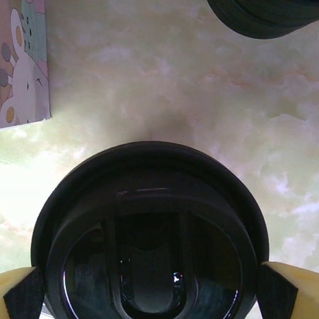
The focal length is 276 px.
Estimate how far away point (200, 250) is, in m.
0.094
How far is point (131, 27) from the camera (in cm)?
18.5
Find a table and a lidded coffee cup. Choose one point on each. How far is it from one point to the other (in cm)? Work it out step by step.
Table: pixel (199, 92), depth: about 19.6 cm
Lidded coffee cup: pixel (150, 255), depth: about 9.3 cm
Gap in the image plane: about 9.2 cm
Depth gap = 19.6 - 9.3 = 10.3 cm
Distance = sqrt(gap in the image plane^2 + depth gap^2) = sqrt(9.2^2 + 10.3^2) = 13.8 cm
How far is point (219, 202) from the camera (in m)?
0.091
